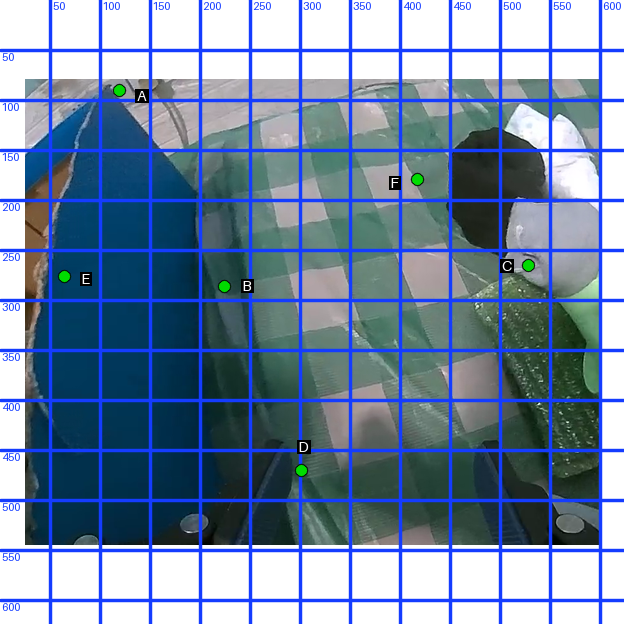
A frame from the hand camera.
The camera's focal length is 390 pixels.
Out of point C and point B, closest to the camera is point C.
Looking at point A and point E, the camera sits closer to point E.
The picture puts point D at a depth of 16.3 cm.
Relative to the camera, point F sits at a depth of 23.2 cm.
